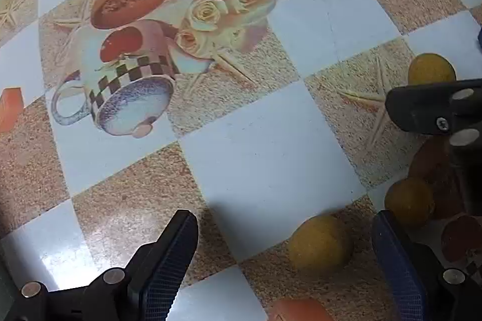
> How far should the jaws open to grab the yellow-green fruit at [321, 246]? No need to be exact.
Roughly 1 inch
